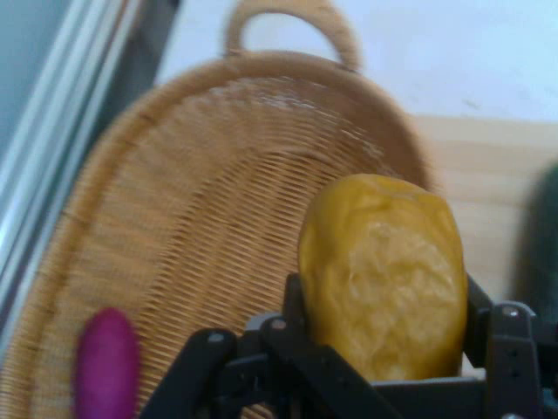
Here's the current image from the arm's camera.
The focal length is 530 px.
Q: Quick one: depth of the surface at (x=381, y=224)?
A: about 149 mm
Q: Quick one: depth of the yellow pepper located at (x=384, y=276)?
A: about 145 mm
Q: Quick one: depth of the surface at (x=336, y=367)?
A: about 108 mm
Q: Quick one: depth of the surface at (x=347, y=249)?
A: about 146 mm
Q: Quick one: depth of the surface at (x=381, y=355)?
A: about 139 mm
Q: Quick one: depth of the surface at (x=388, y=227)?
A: about 148 mm
